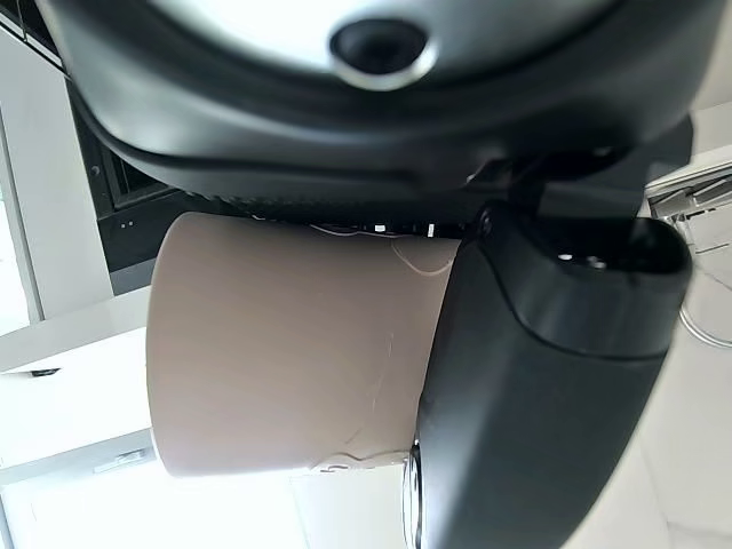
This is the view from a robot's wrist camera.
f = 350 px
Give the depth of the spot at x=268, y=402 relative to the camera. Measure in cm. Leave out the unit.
8.1
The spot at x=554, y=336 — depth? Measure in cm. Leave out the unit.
5.4
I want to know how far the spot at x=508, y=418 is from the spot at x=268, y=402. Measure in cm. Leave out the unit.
5.4
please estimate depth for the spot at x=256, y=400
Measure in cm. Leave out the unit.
8.1
